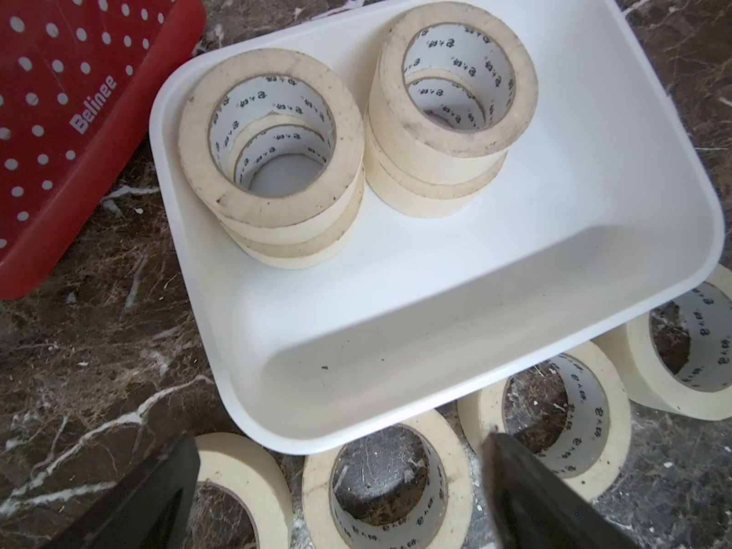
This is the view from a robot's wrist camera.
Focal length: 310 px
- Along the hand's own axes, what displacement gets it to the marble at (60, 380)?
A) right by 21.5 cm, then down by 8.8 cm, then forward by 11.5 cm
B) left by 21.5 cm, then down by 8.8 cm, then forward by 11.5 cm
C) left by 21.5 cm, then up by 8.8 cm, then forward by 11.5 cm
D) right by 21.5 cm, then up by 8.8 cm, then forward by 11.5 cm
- B
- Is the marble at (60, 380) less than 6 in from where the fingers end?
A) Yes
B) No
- B
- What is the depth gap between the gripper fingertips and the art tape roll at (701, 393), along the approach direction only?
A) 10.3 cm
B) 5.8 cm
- A
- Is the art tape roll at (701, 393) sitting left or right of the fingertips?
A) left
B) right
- B
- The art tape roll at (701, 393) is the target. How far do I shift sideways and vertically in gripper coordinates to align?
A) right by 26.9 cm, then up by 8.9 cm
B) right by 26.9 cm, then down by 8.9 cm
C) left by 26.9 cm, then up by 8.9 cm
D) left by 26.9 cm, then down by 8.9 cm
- B
